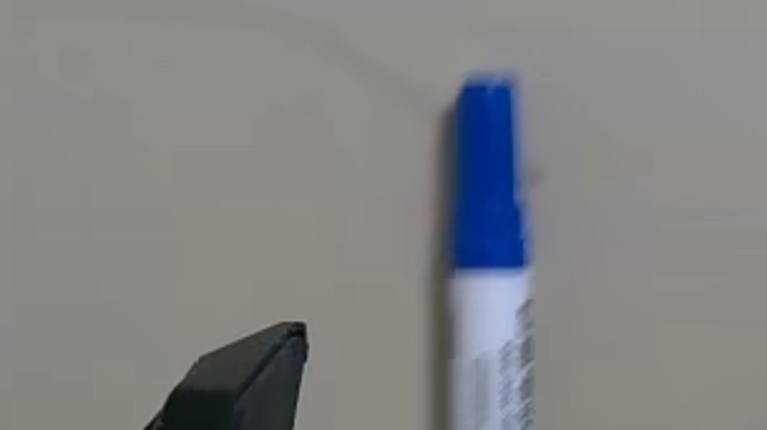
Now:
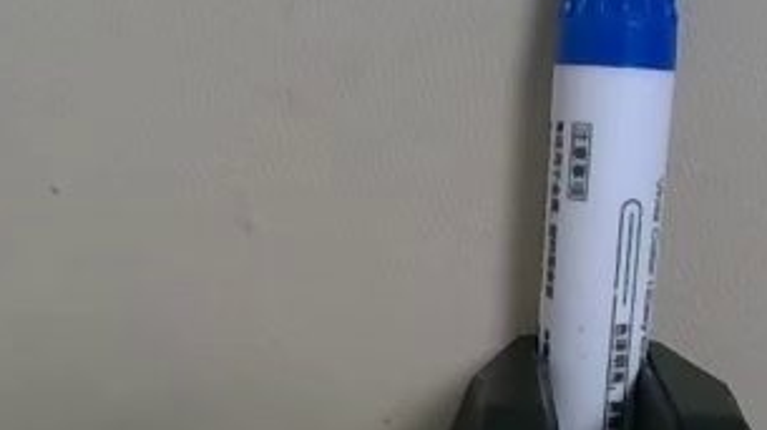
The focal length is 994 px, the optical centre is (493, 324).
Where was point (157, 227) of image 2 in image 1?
hidden
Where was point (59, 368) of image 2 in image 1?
out of view
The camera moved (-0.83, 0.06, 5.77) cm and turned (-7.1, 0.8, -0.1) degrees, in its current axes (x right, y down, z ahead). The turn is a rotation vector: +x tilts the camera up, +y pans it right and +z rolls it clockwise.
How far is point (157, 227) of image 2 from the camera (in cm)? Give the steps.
Same point in image 1: hidden, so can't triangulate
Depth ≈ 12.6 cm
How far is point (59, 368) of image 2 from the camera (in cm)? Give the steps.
Same point in image 1: out of view, so can't triangulate
Depth ≈ 13.0 cm
